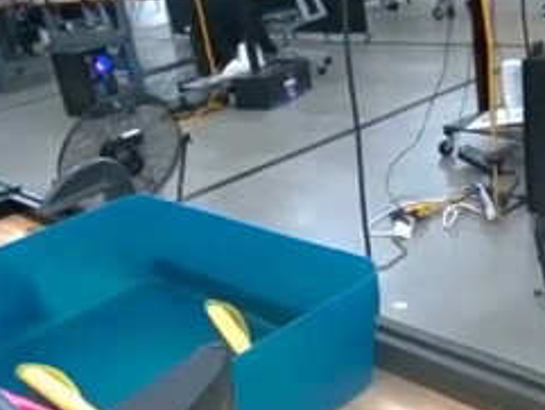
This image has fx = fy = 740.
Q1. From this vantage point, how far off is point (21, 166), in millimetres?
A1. 4406 mm

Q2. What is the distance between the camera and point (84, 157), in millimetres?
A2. 2994 mm

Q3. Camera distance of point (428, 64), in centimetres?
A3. 519.2 cm

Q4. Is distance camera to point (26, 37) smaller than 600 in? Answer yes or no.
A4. yes

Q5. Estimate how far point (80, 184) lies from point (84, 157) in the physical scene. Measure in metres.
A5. 2.341 m

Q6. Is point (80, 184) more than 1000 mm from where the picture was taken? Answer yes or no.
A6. no

